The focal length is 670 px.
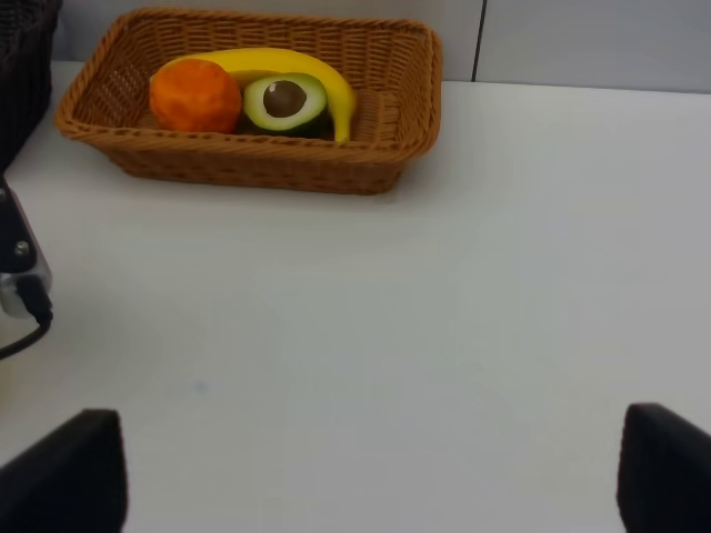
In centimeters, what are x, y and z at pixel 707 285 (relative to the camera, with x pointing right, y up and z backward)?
(25.8, -1.1, -49.4)

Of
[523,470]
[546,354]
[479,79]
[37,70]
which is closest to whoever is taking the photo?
[523,470]

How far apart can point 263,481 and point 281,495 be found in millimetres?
14

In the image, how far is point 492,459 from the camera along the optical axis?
401 mm

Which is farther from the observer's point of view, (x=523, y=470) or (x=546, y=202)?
(x=546, y=202)

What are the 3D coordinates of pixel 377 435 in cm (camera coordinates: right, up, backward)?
(1.5, -10.1, -41.1)

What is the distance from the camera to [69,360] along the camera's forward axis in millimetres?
450

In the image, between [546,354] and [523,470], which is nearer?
[523,470]

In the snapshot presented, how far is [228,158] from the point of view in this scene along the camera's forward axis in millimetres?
520

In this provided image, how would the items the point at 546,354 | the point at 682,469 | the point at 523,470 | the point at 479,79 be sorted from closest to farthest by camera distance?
the point at 682,469 < the point at 523,470 < the point at 546,354 < the point at 479,79

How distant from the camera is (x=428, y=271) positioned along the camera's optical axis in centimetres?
50.4

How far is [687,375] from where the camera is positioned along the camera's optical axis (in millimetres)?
441

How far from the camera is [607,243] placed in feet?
1.72

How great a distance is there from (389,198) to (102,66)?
0.27m

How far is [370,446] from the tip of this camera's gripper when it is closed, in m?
0.30

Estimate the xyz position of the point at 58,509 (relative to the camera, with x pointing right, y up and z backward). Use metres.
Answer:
(-0.041, -0.033, -0.094)

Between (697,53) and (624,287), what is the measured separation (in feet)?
0.95

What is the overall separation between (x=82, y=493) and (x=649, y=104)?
0.67 m

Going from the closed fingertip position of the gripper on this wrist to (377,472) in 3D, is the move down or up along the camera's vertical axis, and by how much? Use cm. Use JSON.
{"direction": "down", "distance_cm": 8.8}

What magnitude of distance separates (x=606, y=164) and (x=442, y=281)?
0.678 feet

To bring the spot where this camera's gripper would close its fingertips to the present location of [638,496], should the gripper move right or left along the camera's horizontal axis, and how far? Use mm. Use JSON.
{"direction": "right", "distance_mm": 43}

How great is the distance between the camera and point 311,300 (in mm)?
486

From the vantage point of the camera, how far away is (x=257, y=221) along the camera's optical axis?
1.779 feet

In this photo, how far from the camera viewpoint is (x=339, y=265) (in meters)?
0.51

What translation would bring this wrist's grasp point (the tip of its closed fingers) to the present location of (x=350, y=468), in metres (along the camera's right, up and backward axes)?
(-0.006, -0.085, -0.277)

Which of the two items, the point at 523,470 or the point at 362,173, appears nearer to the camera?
the point at 523,470

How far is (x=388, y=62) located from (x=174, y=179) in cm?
23.0
